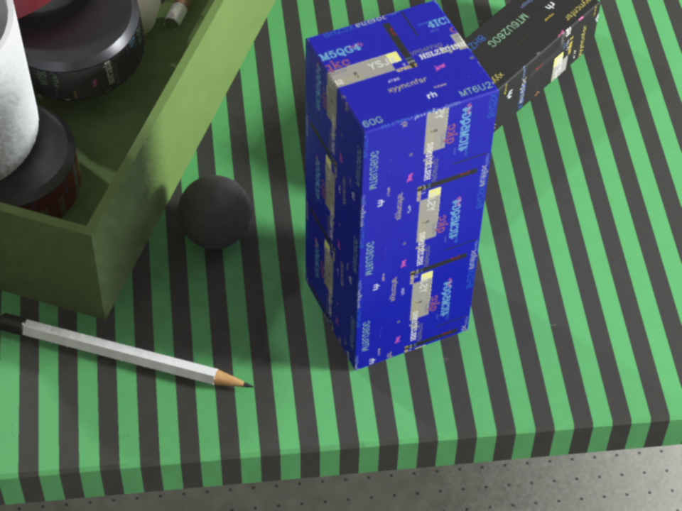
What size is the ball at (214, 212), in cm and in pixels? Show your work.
Physical size ≈ 4.2 cm
Endpoints: (177, 212), (251, 212)
Size in the image = 251 − 177 = 74 px
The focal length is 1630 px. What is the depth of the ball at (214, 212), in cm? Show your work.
Distance = focal length × physical size ÷ size in the image = 1630 × 4.2 ÷ 74 = 92.5 cm
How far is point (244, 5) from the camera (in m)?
1.01
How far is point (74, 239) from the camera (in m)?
0.86
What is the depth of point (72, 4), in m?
0.99
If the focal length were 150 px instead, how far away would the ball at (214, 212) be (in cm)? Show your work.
Distance = focal length × physical size ÷ size in the image = 150 × 4.2 ÷ 74 = 8.5 cm
